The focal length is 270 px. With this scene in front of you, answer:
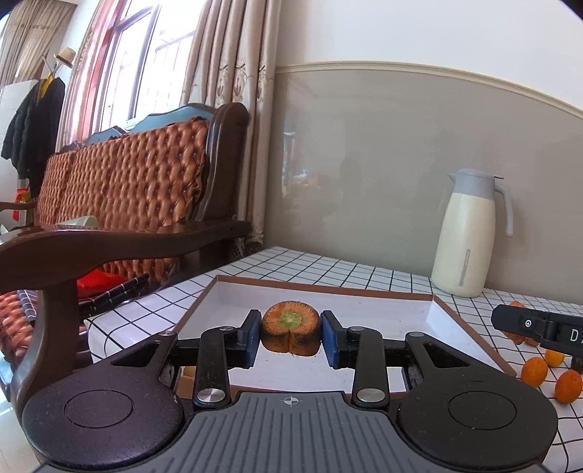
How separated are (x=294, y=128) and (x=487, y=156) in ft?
1.780

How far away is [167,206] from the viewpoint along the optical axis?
66.2 cm

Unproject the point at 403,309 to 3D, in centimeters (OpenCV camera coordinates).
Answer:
(16.7, 8.7, 37.5)

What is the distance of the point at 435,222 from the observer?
0.622 m

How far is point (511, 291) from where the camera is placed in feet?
1.806

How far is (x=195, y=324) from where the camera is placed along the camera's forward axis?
28.1 centimetres

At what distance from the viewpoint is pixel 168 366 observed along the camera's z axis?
76mm

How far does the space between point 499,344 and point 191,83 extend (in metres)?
1.064

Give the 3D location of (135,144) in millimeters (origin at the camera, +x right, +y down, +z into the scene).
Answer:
(-536, -366, 772)

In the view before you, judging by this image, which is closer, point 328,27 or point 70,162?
point 328,27

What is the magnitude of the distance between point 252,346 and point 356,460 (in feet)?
0.247

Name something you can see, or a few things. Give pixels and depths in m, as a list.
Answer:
- wooden sofa (138, 203): 0.712 m
- carrot chunk (290, 325): 0.134 m
- white tray (382, 309): 0.376 m

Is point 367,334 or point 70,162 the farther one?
point 70,162

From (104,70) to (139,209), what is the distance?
5.136 feet

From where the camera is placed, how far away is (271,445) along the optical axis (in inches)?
1.76

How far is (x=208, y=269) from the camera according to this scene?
65.9cm

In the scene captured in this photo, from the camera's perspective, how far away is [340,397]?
0.060 m

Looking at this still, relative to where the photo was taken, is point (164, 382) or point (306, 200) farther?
point (306, 200)
